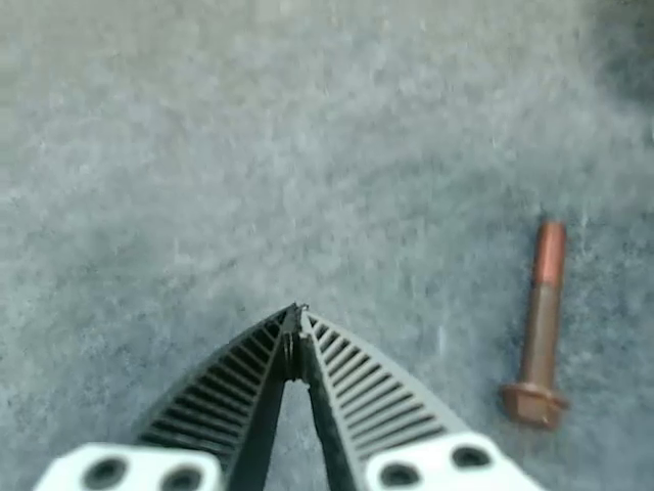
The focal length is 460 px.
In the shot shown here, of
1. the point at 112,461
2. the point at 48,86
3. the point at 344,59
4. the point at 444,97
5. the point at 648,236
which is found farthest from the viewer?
the point at 48,86

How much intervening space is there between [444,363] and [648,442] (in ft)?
0.209

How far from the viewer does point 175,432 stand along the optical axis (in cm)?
8.4

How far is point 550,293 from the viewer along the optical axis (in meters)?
0.156

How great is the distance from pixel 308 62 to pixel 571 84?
0.125 metres

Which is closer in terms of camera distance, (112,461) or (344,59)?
(112,461)

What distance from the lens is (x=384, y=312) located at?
0.174 m

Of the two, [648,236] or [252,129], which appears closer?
[648,236]

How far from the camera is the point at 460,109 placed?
0.679 ft

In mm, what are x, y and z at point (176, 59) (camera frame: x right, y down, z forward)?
(-85, -105, 263)

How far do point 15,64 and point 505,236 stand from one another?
1.022ft

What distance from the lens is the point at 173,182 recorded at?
0.223 meters

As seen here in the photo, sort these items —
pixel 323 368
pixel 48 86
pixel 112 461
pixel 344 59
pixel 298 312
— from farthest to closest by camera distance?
pixel 48 86, pixel 344 59, pixel 298 312, pixel 323 368, pixel 112 461

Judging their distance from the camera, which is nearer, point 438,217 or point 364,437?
point 364,437

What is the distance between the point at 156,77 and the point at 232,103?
2.19 inches

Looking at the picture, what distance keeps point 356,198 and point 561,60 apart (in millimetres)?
112

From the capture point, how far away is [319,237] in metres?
0.193

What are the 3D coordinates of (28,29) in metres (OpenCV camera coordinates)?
(-0.201, -0.145, 0.309)

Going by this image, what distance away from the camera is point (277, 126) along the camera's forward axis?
0.225m

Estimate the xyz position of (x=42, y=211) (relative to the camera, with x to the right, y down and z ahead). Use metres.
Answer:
(-0.142, -0.017, 0.232)

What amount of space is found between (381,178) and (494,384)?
9.3 cm

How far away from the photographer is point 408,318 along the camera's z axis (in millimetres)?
171

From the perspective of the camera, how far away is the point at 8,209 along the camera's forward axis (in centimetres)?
23.8
